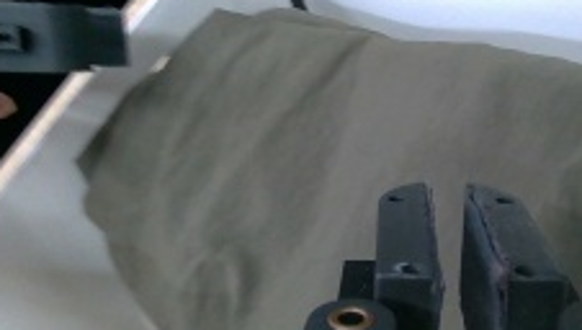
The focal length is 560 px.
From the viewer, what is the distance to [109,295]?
0.293 metres

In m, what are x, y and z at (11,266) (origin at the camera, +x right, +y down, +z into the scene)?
(-0.120, 0.045, 0.266)

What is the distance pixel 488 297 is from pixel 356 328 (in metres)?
0.022

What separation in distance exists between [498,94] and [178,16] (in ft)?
0.611

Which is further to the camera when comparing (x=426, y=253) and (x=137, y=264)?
(x=137, y=264)

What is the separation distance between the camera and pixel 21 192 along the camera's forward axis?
0.926 feet

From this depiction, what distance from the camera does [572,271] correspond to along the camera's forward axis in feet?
0.397

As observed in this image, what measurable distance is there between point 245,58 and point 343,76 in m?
0.048

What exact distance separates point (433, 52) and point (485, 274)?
0.408ft

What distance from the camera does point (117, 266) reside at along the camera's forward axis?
28.4 cm

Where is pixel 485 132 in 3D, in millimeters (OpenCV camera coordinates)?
(59, -10, 164)

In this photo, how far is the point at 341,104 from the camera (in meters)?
0.215

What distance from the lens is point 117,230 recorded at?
273 mm

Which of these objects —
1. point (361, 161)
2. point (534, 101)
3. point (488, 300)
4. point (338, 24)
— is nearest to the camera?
point (488, 300)

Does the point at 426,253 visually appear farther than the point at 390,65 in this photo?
No

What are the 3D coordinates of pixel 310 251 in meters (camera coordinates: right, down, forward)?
(0.008, 0.031, 0.202)

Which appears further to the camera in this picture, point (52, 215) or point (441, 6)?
point (52, 215)

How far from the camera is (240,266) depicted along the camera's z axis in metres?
0.220

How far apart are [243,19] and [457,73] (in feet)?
0.378

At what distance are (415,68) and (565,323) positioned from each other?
13.9 cm

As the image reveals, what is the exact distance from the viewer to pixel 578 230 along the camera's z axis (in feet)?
0.401

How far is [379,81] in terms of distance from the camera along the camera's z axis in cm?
20.4

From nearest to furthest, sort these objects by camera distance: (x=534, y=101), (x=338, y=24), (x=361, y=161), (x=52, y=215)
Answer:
1. (x=534, y=101)
2. (x=361, y=161)
3. (x=338, y=24)
4. (x=52, y=215)
